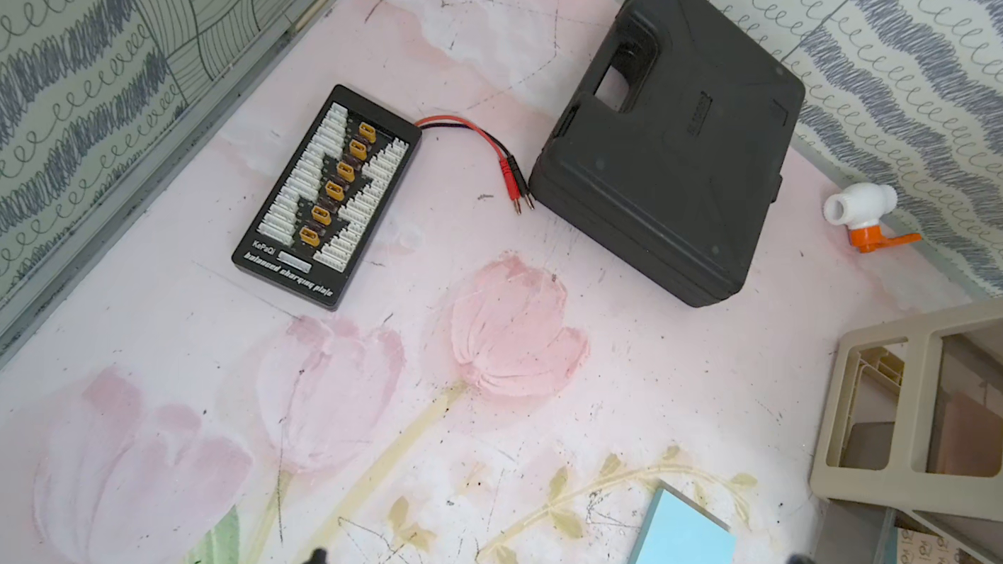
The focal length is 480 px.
Q: Along its longest axis, how long is the black charging board at (307, 238)?
A: 5.6 in
Q: Depth to the black case at (656, 173), please.
A: 14.5 in
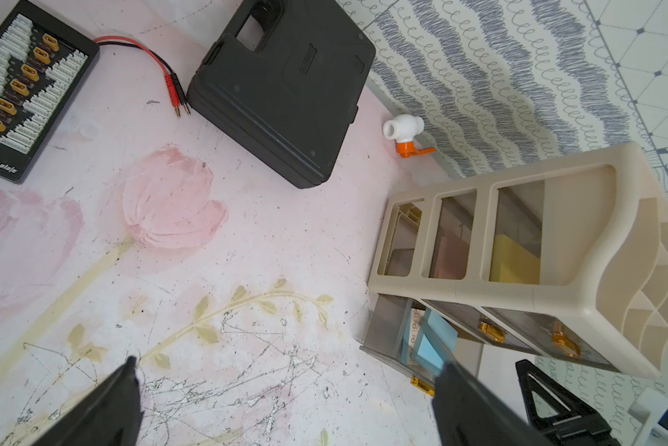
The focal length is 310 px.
Q: Depth to the black case at (277, 95), please.
A: 13.8 in
